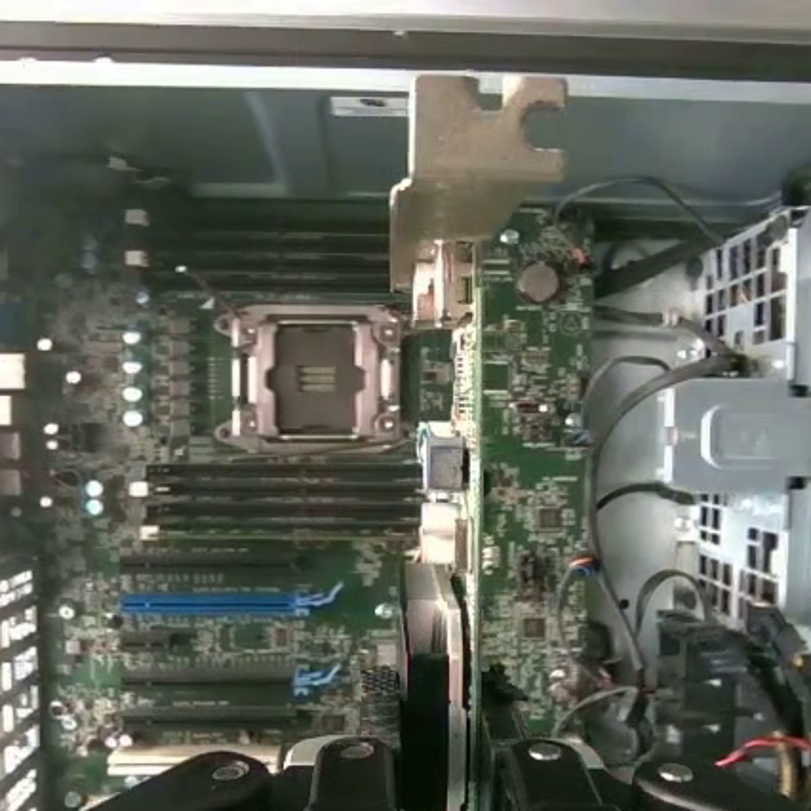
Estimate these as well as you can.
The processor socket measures 0.084 m across.
